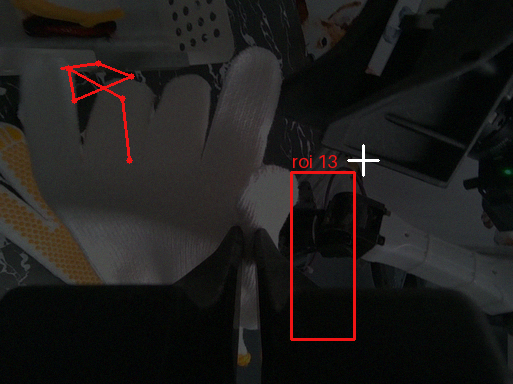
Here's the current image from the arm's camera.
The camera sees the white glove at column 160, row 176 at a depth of 15 cm.
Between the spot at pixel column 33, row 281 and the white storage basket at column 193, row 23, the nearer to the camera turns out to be the spot at pixel column 33, row 281.
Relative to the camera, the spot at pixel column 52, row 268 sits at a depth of 24 cm.
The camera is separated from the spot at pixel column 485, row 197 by 26 cm.
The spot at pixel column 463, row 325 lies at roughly 3 cm from the camera.
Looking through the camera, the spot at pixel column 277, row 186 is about 14 cm away.
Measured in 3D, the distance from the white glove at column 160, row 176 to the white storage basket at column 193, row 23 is 22 cm.
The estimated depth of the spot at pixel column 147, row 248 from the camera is 16 cm.
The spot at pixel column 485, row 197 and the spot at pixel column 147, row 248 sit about 27 cm from each other.
